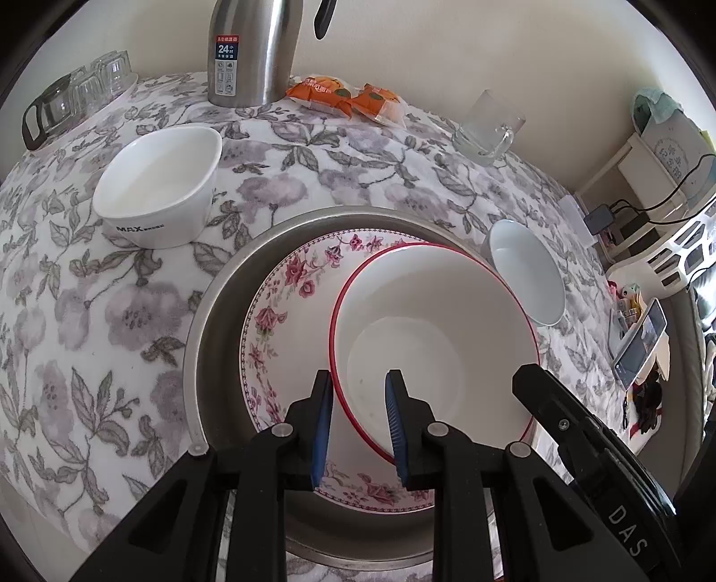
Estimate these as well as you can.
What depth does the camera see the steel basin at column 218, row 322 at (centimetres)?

Maybe 13.5 cm.

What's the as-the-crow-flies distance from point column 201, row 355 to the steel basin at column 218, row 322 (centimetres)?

Looks like 2.1 cm.

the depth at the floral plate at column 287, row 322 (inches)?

Somewhere near 6.5 in.

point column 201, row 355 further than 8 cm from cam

Yes.

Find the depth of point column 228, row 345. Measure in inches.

The depth is 5.2 in.

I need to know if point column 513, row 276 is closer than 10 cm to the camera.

No.

